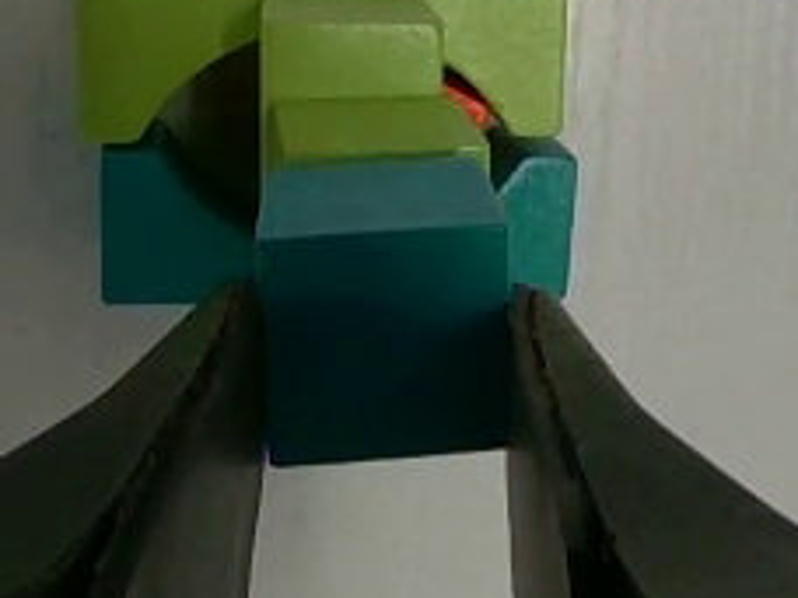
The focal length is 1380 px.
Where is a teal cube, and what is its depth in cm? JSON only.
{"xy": [383, 257], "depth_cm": 13.9}
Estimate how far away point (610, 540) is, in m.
0.08
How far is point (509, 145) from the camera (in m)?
0.22
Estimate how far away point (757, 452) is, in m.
0.27
